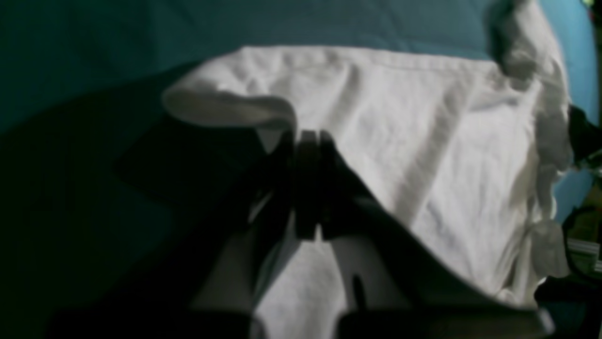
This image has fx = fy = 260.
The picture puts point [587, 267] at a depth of 784 mm.
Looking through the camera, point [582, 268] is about 788 mm away.
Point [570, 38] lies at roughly 492 mm from the camera.
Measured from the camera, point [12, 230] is 107 mm away.
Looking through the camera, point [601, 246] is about 782 mm away.
